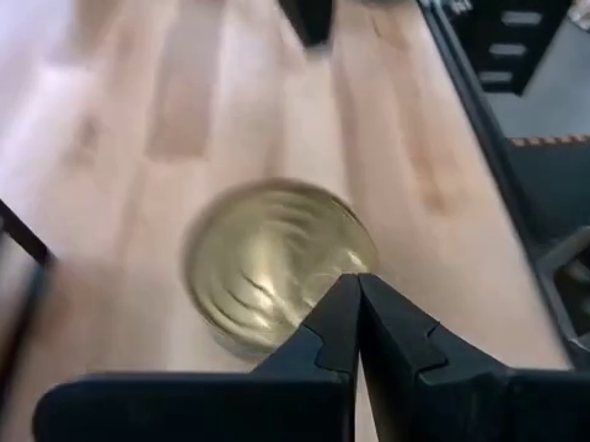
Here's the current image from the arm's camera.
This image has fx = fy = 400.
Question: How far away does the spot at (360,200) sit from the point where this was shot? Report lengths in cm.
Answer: about 23.8 centimeters

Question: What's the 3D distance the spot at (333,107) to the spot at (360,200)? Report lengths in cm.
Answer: about 8.7 centimeters

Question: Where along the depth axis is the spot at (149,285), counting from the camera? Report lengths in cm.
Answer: about 20.9 centimeters

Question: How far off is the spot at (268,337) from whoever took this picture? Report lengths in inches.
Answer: about 6.2 inches

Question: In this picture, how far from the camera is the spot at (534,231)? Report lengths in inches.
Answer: about 8.6 inches

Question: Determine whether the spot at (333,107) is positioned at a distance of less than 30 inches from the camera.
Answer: yes

